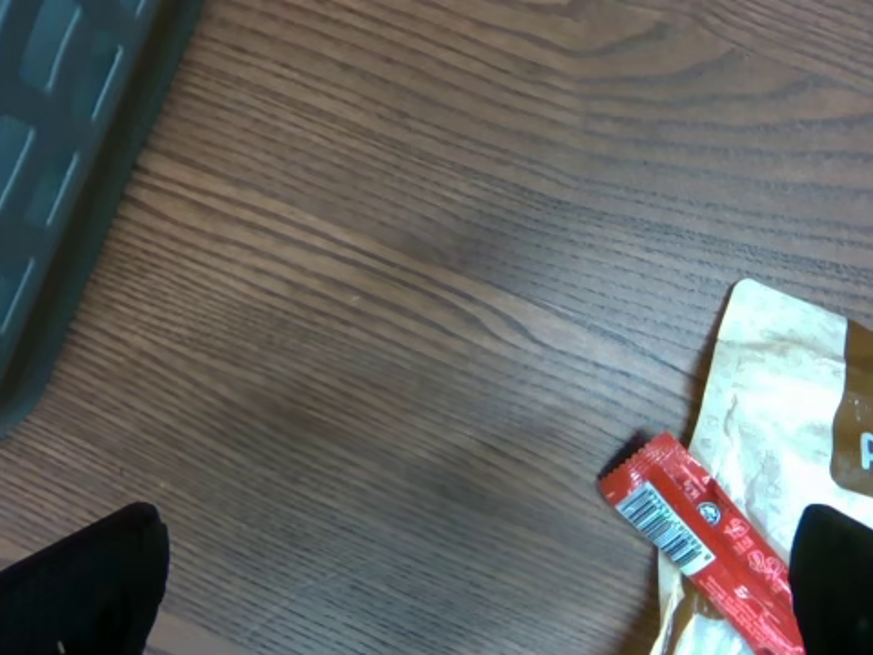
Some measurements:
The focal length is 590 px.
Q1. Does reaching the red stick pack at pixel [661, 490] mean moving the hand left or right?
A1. right

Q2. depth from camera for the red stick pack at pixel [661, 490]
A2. 8.1 inches

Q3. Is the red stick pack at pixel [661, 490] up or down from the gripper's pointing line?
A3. down

